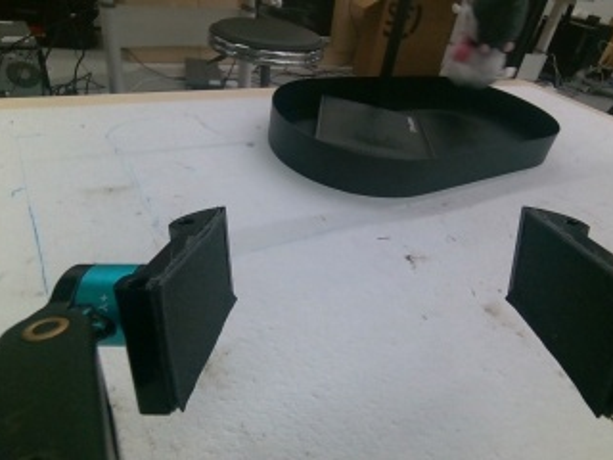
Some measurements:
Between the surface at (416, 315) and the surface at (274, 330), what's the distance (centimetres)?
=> 6.9cm
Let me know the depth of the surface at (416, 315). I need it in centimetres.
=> 19.9cm
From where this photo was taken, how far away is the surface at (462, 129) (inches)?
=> 16.5in
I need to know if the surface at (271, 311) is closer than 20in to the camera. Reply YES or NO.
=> YES
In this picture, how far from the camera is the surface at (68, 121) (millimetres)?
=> 309mm
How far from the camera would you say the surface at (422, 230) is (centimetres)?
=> 25.8cm
